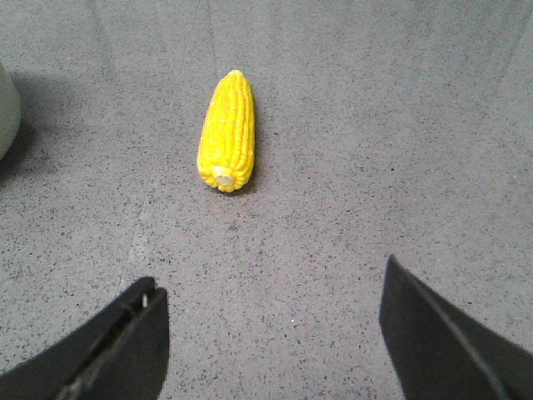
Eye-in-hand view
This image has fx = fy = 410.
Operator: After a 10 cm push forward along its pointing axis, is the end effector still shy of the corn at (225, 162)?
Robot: Yes.
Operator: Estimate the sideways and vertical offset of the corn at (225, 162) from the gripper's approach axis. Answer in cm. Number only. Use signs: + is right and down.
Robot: [-3.8, 3.1]
